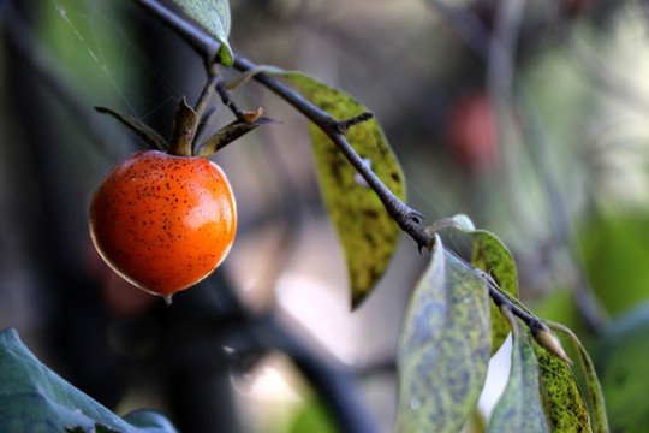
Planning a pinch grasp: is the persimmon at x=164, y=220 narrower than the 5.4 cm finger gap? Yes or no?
yes

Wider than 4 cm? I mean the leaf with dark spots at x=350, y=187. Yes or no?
no

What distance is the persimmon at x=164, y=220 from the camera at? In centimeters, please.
17.1 cm

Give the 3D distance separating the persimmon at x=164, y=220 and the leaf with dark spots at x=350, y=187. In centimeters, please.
5.0 cm

